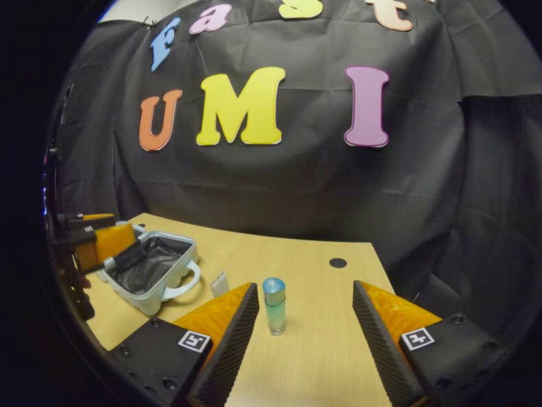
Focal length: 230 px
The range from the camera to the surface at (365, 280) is 21.6 in.
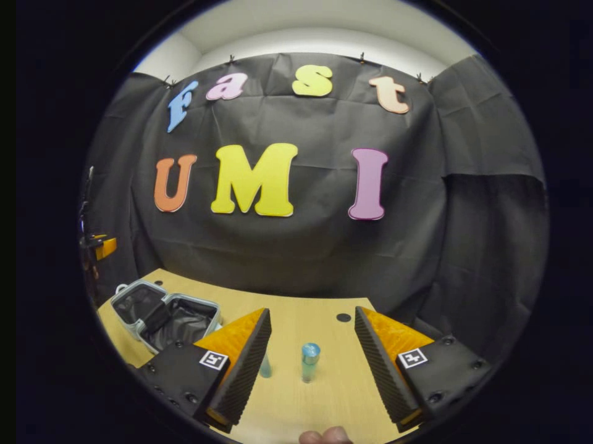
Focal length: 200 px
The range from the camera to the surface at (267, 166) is 29.5 in.
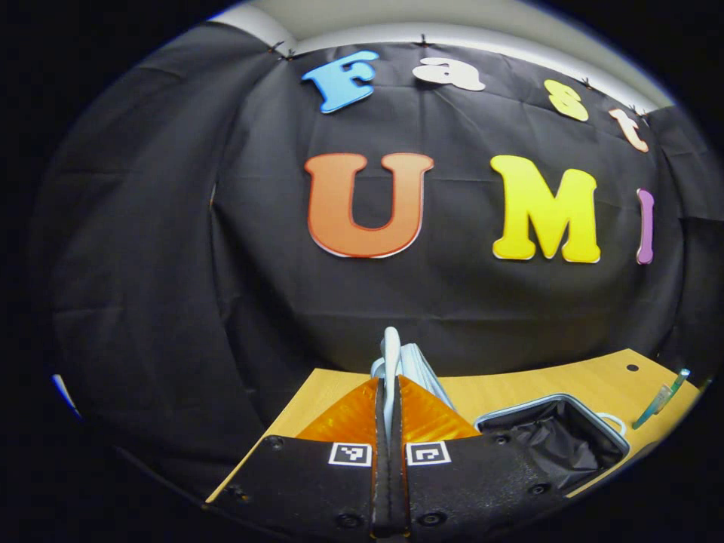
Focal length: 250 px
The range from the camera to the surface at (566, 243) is 17.3 in.
